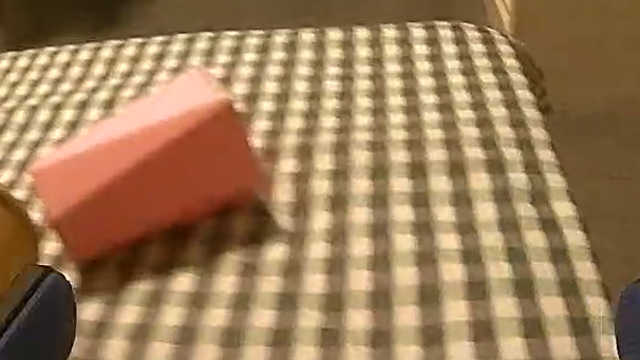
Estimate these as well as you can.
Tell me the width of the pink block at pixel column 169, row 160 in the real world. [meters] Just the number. 0.056
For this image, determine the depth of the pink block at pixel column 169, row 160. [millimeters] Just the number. 270
